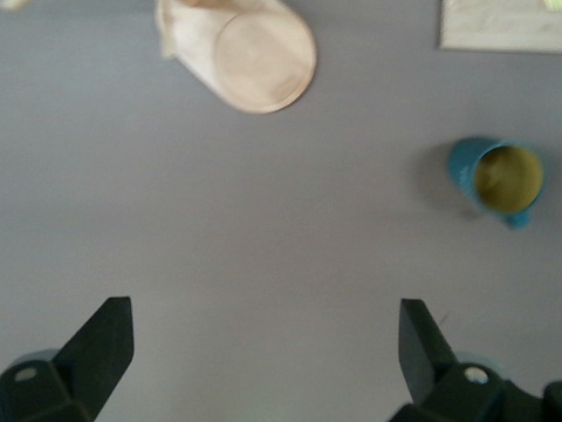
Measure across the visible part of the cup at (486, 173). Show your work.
True size ≈ 11.0 cm
Opposite edges: (448, 157), (539, 195)
Size in the image = √((539 − 448)² + (195 − 157)²) = 99 px
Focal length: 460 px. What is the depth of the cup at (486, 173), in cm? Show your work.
Distance = focal length × true size ÷ size in the image = 460 × 11.0 ÷ 99 = 51.1 cm
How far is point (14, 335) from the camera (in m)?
0.64
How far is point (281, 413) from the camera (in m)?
0.64
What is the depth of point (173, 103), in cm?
59.1
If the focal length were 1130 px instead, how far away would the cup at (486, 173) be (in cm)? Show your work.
Distance = focal length × true size ÷ size in the image = 1130 × 11.0 ÷ 99 = 125.6 cm
